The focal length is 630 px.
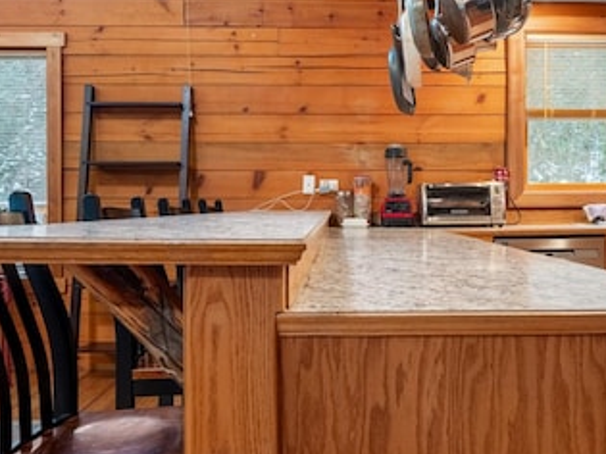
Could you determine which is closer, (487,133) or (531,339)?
(531,339)

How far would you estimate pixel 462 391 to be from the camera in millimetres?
851

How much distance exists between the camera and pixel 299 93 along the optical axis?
3757mm

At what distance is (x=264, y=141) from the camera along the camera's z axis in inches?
149

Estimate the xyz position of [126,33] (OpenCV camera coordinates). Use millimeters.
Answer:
(-1043, -1155, 3786)

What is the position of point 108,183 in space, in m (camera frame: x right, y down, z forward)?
(-1.15, -0.26, 3.84)

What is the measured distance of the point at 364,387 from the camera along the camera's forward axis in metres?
0.86

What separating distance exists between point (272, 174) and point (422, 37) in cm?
197

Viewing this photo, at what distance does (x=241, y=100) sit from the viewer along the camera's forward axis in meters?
3.78

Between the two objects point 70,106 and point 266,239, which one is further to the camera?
point 70,106

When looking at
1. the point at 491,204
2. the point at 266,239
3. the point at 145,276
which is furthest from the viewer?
the point at 491,204

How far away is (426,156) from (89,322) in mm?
2215

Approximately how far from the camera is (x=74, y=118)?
3810mm

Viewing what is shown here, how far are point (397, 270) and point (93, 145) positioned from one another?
2950mm

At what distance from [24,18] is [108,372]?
84.0 inches

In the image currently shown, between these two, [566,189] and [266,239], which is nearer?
[266,239]

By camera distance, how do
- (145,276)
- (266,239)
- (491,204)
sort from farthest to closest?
(491,204), (145,276), (266,239)

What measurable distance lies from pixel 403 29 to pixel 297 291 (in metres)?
1.34

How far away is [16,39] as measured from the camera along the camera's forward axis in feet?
12.4

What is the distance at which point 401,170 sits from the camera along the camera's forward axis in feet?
12.0

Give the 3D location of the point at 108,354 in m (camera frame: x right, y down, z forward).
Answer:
(-1.10, 0.73, 3.71)

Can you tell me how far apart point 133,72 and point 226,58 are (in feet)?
1.81

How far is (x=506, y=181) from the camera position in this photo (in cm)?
368
